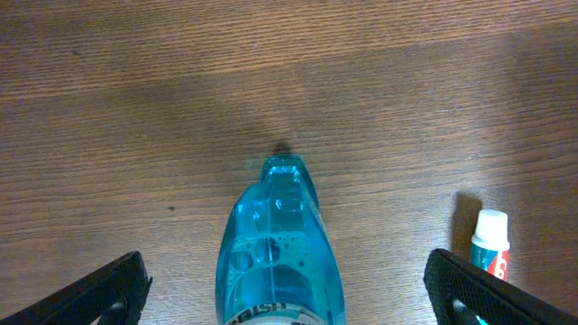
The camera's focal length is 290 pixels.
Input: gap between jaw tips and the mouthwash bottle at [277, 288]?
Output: 0.021 meters
